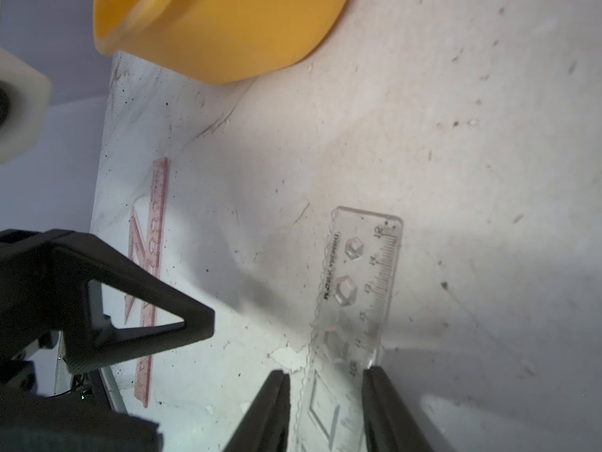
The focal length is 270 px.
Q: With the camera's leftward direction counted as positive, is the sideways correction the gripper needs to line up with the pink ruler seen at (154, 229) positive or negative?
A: Positive.
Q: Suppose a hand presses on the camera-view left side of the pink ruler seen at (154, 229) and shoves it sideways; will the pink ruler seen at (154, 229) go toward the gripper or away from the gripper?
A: Toward the gripper.
